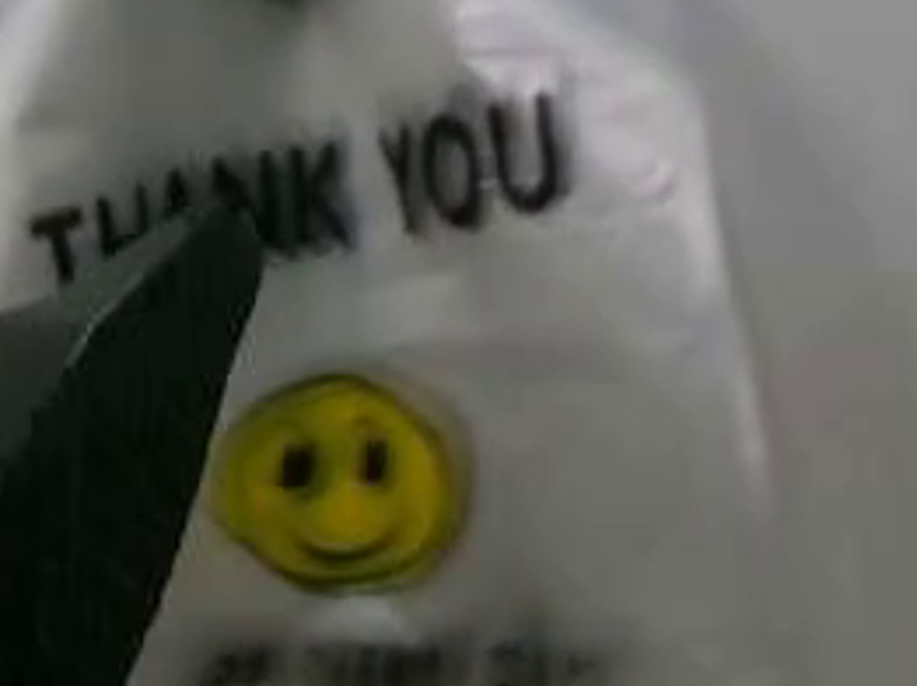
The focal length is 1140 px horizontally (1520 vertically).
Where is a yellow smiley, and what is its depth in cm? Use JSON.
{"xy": [334, 477], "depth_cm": 43.8}
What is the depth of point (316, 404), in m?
0.442
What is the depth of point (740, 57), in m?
0.429
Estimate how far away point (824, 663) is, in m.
0.446
